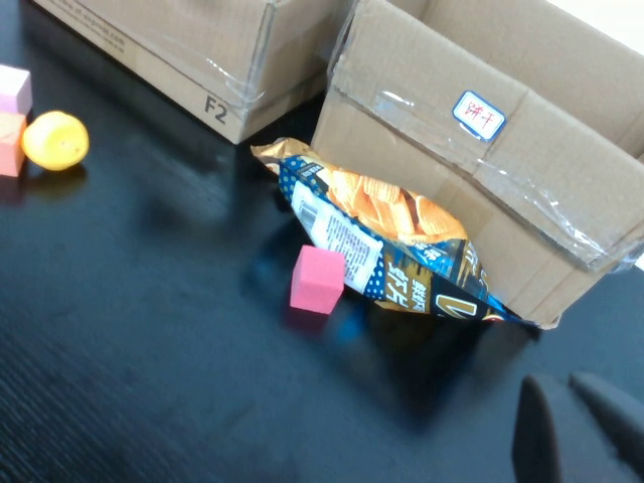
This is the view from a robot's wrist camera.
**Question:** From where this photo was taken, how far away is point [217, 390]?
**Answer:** around 43.5cm

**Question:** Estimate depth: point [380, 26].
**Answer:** around 49.4cm

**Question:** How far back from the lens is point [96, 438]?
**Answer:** around 38.8cm

